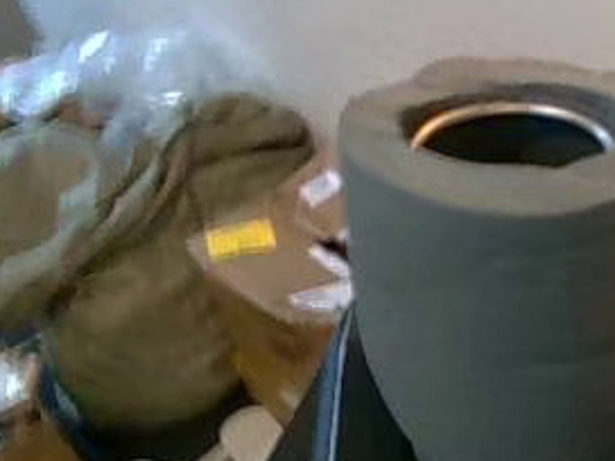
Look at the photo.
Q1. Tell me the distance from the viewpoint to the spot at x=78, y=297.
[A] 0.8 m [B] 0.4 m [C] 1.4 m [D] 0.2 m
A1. C

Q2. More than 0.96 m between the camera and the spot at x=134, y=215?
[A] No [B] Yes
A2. B

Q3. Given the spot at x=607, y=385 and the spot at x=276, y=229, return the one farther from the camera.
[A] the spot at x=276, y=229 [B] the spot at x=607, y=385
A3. A

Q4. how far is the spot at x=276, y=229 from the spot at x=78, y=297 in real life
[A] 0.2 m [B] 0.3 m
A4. B

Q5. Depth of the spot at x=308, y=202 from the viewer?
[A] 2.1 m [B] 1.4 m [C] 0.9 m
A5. B

